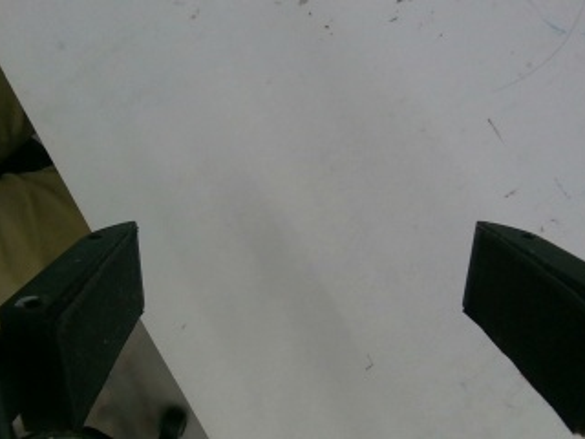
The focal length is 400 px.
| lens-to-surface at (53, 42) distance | 24.0 cm |
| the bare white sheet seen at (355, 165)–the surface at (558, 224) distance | 12.4 cm |
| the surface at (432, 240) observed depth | 24.0 cm |
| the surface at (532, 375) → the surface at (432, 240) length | 16.2 cm |
